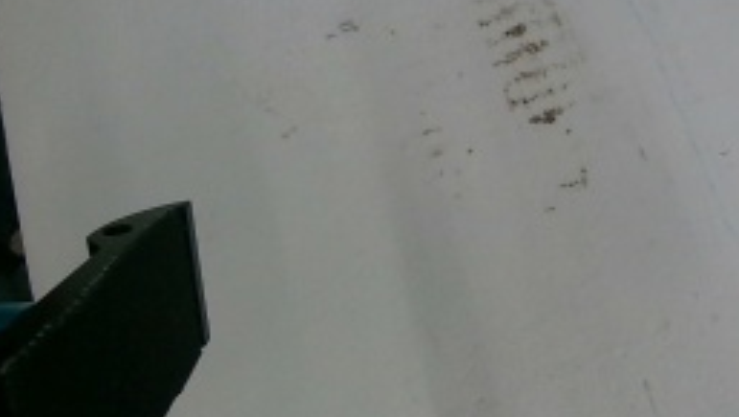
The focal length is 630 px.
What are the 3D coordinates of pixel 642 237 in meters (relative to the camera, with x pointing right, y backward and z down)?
(0.124, -0.272, 0.013)

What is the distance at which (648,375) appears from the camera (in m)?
0.261

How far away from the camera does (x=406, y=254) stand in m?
0.278

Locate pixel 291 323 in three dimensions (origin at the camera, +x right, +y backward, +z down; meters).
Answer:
(-0.032, -0.275, 0.049)

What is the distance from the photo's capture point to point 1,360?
0.063m

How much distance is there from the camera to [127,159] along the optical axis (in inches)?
11.57

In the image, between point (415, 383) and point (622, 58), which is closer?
point (415, 383)

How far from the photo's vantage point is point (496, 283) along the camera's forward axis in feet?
0.894

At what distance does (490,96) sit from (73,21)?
0.202m

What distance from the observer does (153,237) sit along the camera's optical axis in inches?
3.50

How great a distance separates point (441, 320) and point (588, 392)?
0.069 metres

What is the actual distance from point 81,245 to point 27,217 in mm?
28

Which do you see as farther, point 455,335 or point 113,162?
point 113,162

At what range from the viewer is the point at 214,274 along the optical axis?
11.08 inches

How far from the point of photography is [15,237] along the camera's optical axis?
1.444 feet

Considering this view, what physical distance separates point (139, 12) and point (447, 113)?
15.6 centimetres

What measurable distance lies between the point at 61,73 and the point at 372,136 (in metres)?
0.149

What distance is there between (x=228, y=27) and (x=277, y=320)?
5.54 inches

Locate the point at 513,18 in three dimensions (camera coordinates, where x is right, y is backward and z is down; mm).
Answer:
(70, -297, -93)

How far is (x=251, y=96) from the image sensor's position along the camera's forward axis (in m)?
0.296
